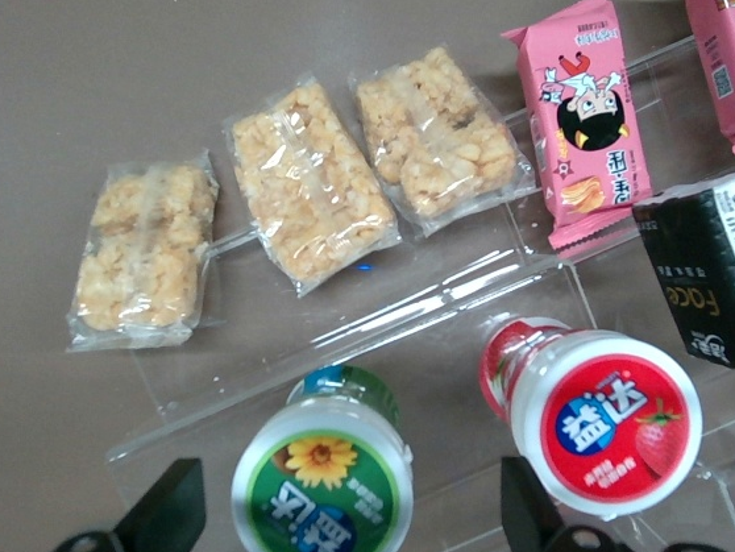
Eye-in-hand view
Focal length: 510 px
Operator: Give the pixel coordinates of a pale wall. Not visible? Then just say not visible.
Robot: not visible
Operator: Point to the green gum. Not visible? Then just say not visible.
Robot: (323, 492)
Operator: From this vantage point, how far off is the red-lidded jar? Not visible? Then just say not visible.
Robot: 14.7 cm
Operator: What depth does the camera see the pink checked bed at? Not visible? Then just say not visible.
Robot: not visible
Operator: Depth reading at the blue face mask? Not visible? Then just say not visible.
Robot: not visible
